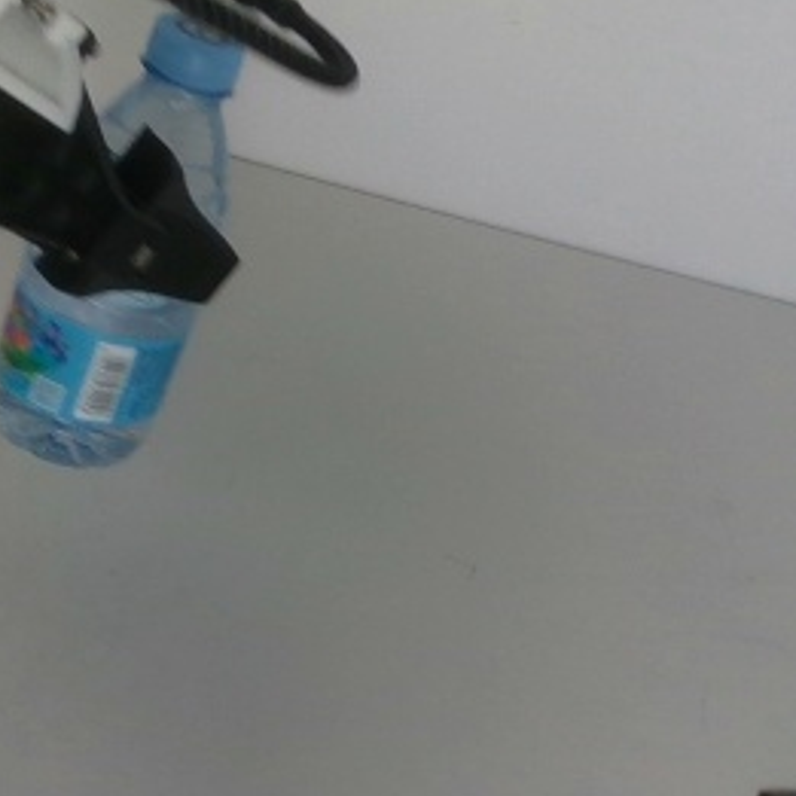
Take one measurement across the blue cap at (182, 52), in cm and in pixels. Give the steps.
Physical span ≈ 2.9 cm
Opposite edges: (150, 37), (235, 77)
Apparent span = √((235 − 150)² + (77 − 37)²) = 94 px
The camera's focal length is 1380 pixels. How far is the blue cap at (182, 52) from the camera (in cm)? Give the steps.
Distance from the camera = focal length × physical span ÷ apparent span = 1380 × 2.9 ÷ 94 = 42.6 cm
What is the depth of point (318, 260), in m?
0.701
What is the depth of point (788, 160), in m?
0.606
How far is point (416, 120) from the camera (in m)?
0.694
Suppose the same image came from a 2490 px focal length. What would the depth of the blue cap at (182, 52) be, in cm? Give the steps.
Distance from the camera = focal length × physical span ÷ apparent span = 2490 × 2.9 ÷ 94 = 76.8 cm
